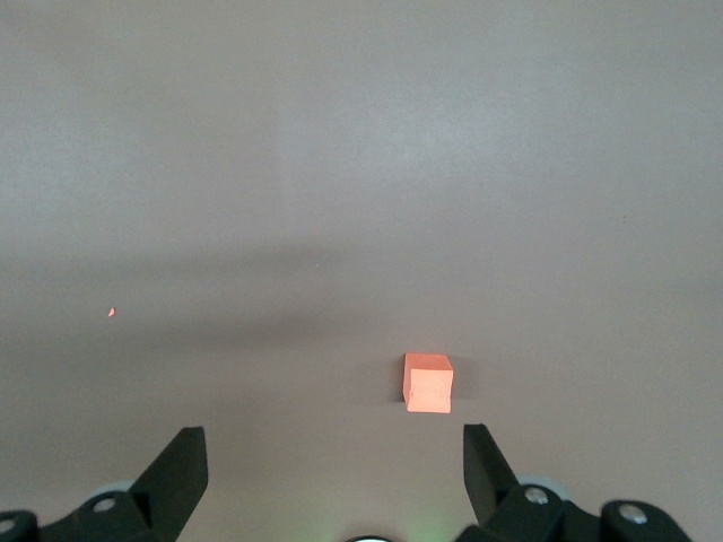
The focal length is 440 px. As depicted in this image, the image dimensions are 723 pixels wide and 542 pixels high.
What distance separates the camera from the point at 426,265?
24.59 inches

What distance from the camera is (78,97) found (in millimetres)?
572

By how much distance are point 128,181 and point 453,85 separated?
1.505 feet

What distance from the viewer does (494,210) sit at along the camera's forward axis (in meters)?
0.611

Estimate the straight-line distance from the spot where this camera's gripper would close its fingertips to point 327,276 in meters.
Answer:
0.467

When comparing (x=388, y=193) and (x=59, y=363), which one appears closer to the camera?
(x=388, y=193)

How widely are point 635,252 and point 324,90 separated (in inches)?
19.42

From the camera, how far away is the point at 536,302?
638 mm

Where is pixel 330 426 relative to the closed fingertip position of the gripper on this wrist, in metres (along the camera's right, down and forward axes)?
(-0.041, 0.177, 0.508)

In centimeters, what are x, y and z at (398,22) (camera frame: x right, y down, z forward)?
(4.4, -32.4, 56.1)

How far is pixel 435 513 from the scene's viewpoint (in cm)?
70.5

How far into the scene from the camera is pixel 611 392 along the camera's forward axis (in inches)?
26.29

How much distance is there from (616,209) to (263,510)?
2.319ft

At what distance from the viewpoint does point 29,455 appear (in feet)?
2.203

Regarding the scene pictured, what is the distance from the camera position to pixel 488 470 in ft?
0.406

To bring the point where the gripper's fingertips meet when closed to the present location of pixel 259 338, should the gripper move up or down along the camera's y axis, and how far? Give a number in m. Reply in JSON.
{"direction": "down", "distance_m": 0.036}

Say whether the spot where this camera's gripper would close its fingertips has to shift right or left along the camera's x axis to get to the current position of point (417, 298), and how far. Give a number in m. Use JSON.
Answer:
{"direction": "right", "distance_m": 0.087}

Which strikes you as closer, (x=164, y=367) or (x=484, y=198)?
(x=484, y=198)

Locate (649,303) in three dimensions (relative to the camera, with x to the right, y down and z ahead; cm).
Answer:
(42.0, 4.5, 64.0)

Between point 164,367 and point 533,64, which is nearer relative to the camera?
point 533,64

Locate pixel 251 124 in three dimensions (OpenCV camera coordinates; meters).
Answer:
(-0.151, -0.198, 0.583)

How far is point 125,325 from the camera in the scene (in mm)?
634

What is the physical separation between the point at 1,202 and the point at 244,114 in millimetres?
359

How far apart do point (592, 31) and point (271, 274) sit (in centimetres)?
53.9

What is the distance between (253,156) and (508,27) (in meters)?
0.376
